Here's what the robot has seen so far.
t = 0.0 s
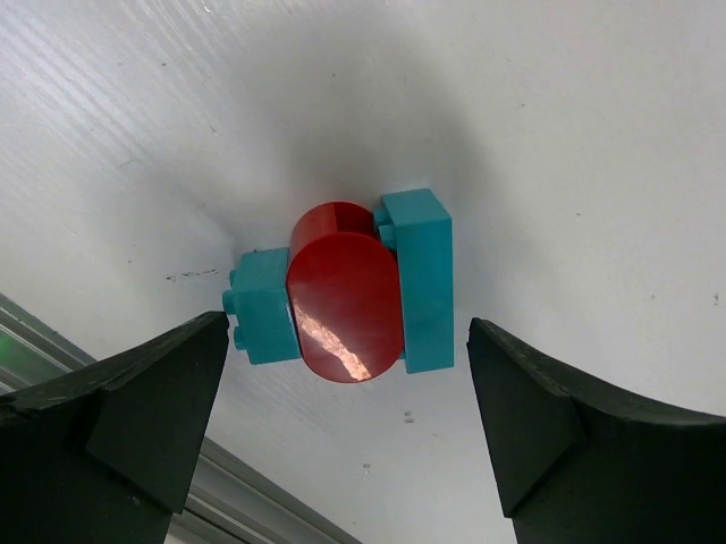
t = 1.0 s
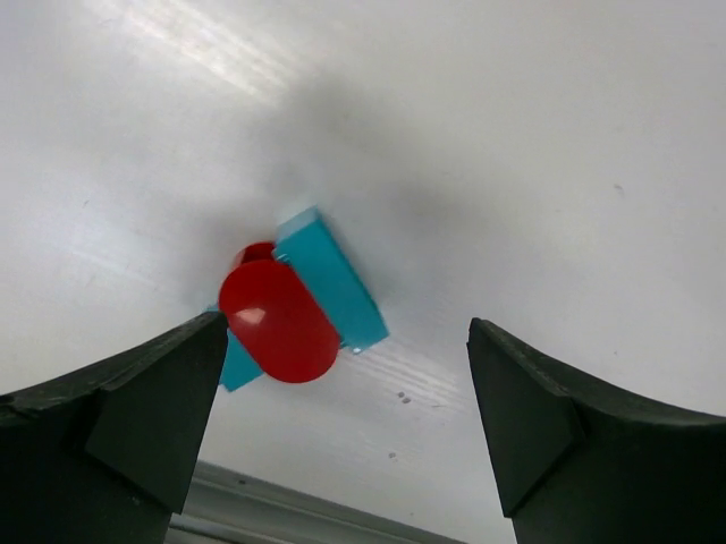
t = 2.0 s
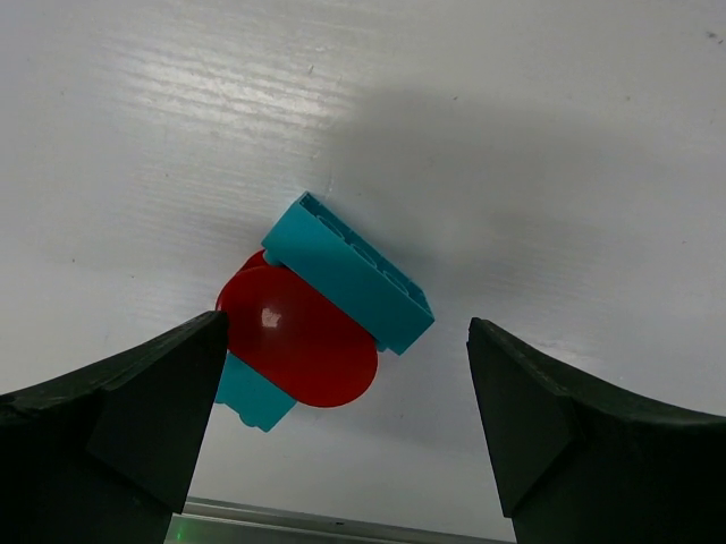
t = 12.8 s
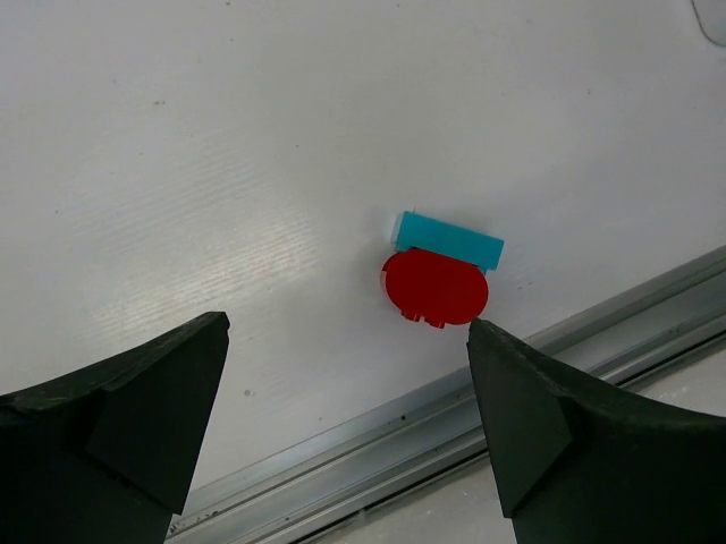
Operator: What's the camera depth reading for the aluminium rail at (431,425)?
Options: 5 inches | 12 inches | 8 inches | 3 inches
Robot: 12 inches
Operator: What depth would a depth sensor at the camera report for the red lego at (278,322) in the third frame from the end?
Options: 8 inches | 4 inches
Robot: 8 inches
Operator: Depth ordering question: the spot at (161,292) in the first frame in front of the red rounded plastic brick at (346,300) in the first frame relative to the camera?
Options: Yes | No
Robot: No
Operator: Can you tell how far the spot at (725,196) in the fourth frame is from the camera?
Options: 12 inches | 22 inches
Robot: 12 inches
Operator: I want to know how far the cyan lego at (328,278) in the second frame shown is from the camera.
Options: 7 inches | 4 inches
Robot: 7 inches
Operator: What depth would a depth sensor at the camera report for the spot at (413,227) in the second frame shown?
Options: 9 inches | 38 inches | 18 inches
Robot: 9 inches
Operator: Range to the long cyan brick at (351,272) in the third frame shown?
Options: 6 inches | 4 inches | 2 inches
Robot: 6 inches
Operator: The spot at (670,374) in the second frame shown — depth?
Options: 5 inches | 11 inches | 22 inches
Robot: 11 inches
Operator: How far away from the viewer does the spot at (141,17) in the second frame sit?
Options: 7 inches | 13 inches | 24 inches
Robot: 7 inches
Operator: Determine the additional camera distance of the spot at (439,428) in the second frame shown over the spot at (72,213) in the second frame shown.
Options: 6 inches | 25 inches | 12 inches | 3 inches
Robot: 3 inches
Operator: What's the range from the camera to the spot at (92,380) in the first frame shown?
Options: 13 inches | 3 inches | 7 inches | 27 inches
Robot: 3 inches
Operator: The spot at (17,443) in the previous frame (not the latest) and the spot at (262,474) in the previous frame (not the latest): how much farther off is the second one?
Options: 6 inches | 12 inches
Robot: 6 inches
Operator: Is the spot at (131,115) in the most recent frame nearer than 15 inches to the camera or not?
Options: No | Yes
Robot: Yes
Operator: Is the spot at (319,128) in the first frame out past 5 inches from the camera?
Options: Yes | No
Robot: Yes
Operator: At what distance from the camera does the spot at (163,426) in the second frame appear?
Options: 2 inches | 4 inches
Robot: 4 inches
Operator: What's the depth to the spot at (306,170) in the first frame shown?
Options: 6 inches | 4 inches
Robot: 6 inches
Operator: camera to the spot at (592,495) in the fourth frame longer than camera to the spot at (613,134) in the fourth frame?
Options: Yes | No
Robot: No
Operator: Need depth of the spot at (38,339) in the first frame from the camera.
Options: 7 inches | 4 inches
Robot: 7 inches
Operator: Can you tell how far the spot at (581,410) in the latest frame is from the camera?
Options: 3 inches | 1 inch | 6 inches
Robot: 3 inches
